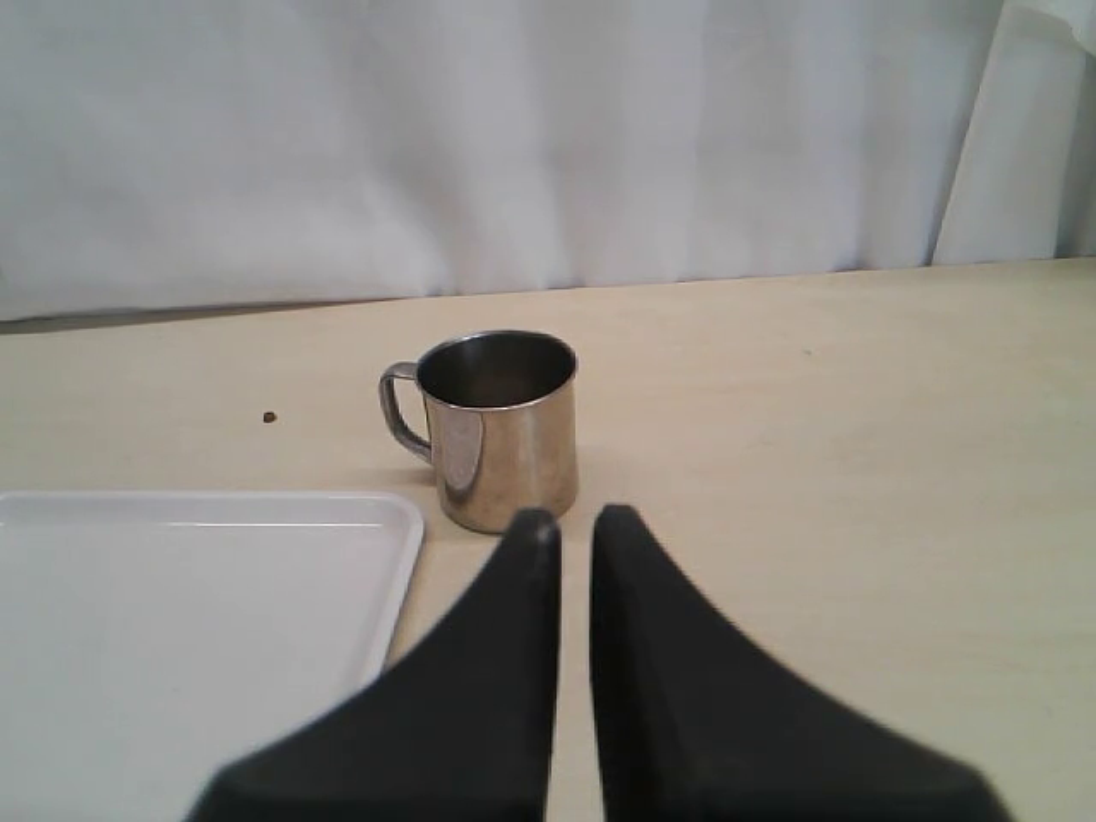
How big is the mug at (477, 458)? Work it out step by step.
Actual size ~ 10.5 cm
Edge pixels: (477, 333), (477, 530)
Size in pixels = 530 - 333 = 197 px
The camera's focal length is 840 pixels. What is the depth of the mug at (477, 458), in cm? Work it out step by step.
Distance = focal length * actual size / size in pixels = 840 * 10.5 / 197 = 44.8 cm
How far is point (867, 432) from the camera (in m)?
0.499
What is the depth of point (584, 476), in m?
0.473
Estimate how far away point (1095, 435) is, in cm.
48.4
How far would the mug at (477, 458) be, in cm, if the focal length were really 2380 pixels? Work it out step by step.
Distance = focal length * actual size / size in pixels = 2380 * 10.5 / 197 = 126.9 cm
